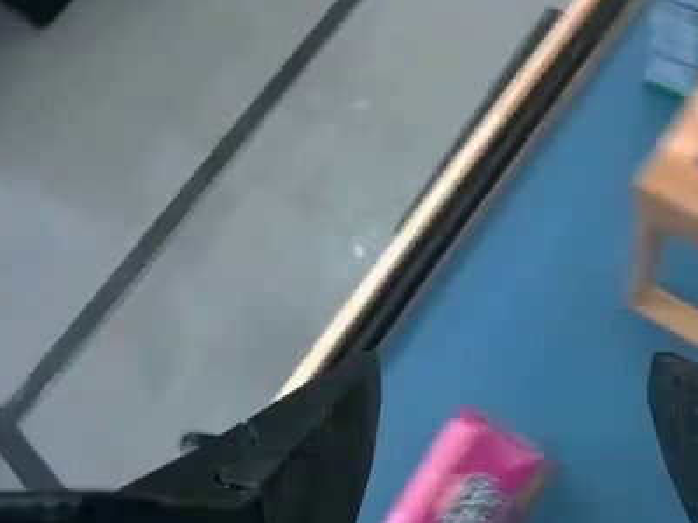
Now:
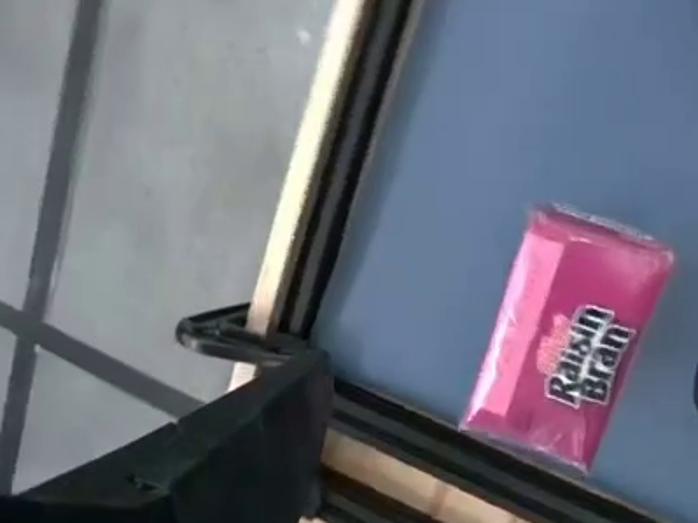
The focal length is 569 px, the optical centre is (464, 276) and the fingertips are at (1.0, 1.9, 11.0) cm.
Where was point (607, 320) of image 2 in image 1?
[488, 485]
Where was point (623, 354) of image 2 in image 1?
[496, 513]
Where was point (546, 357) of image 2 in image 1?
[443, 501]
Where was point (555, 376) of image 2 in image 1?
[443, 517]
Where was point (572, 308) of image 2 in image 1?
[469, 472]
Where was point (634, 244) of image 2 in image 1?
[517, 443]
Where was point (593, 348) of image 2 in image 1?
[475, 503]
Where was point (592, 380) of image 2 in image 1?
out of view
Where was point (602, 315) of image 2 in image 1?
[486, 480]
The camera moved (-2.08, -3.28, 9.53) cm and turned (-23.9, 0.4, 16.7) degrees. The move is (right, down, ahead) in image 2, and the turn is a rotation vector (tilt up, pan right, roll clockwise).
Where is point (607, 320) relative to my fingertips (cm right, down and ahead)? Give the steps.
Match in image 1: (488, 485)
Lens distortion: small
Corrected for the turn = (488, 485) rotated by (23.9, -0.4, -16.7) degrees = (505, 228)
Parallax in x = 505 - 607 = -102 px
Pixels from centre = 505 - 464 = 41 px
Depth = (focal length * move right - pixels from centre * move ahead) / parallax = (569 * (-2.08) - 41 * 9.53) / (-102) = (-1183.52 - 390.73) / (-102) = -1574.25 / (-102) = 15.4 cm
Right of the camera = (x - centre x) * depth / focal length = (607 - 464) * 15.4 / 569 = 3.9 cm
Down from the camera = (y - centre y) * depth / focal length = (320 - 276) * 15.4 / 569 = 1.2 cm
From the fingertips = (right, down, depth) - fingertips = (3.9, 1.2, 15.4) - (1.0, 1.9, 11.0) = (2.9, -0.7, 4.4) cm
Is that point where the fingertips would close? no
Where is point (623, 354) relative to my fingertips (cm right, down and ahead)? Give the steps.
Match in image 1: (496, 513)
Lens distortion: small
Corrected for the turn = (496, 513) rotated by (23.9, -0.4, -16.7) degrees = (519, 249)
Parallax in y = 249 - 354 = -105 px
Pixels from centre = 249 - 276 = -27 px
Depth = (focal length * move down - pixels from centre * move ahead) / parallax = (569 * (-3.28) - (-27) * 9.53) / (-105) = (-1866.32 - (-257.31)) / (-105) = -1609.01 / (-105) = 15.3 cm
Right of the camera = (x - centre x) * depth / focal length = (623 - 464) * 15.3 / 569 = 4.3 cm
Down from the camera = (y - centre y) * depth / focal length = (354 - 276) * 15.3 / 569 = 2.1 cm
From the fingertips = (right, down, depth) - fingertips = (4.3, 2.1, 15.3) - (1.0, 1.9, 11.0) = (3.3, 0.2, 4.3) cm
Is that point where the fingertips would close? no
